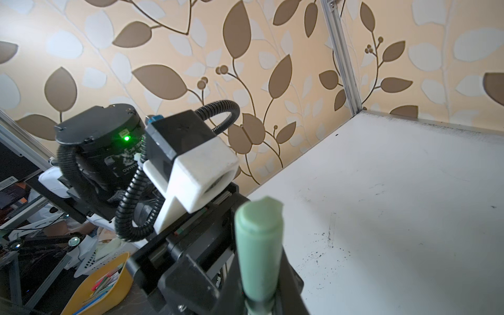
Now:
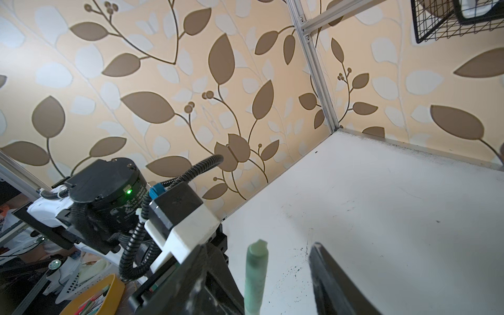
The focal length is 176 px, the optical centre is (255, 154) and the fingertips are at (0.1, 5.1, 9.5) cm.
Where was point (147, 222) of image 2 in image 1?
[146, 164]
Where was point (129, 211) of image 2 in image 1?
[128, 163]
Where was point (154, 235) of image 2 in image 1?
[154, 178]
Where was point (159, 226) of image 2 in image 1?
[160, 165]
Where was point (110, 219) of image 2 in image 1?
[106, 171]
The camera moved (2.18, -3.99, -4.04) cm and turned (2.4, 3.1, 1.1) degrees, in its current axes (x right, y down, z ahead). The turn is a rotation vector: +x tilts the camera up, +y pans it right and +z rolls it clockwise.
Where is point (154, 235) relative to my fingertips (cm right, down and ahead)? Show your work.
In image 1: (154, 178)
Lens distortion: small, but non-square pixels can throw off triangulation
Depth ≈ 13.8 cm
Right of the camera ≈ -8.0 cm
Down from the camera ≈ 5.9 cm
From the fingertips = (right, down, depth) - fingertips = (-8.0, 5.9, 13.8) - (0.1, 5.1, 9.5) = (-8.1, 0.8, 4.3) cm
Between the fingers? no
